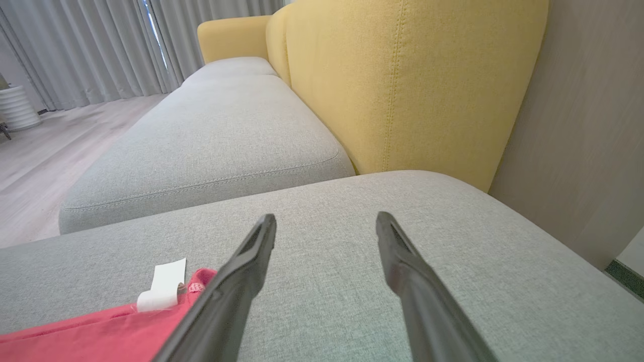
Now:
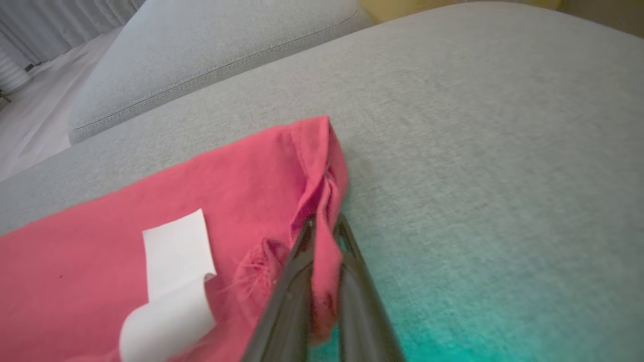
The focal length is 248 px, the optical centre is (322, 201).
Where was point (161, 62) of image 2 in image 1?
[167, 166]
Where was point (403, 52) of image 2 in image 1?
[356, 221]
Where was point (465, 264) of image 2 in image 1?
out of view
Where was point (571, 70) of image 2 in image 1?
[471, 266]
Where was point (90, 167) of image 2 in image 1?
[77, 279]
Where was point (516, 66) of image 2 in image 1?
[433, 255]
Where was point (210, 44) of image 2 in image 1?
[214, 160]
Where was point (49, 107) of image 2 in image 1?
[47, 154]
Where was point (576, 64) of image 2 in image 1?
[476, 261]
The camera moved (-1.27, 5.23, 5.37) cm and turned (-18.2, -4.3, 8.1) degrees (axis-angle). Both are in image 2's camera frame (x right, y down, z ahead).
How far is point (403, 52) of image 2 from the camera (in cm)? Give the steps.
Match in image 1: (356, 221)
Lens distortion: small
With the camera's turn undone = (356, 221) rotated by (18.2, 4.3, -8.1) degrees = (373, 134)
Disparity in y = 134 - 52 = 82 px
Pixels from centre = 134 - 201 = -67 px
Depth = (focal length · move down - pixels from centre · move ahead) / disparity = (248 · 5.23 - (-67) · 5.37) / 82 = (1297.04 - (-359.79)) / 82 = 1656.83 / 82 = 20.2 cm
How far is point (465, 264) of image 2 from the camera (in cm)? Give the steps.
Match in image 1: out of view, so can't triangulate
Depth ≈ 8.9 cm
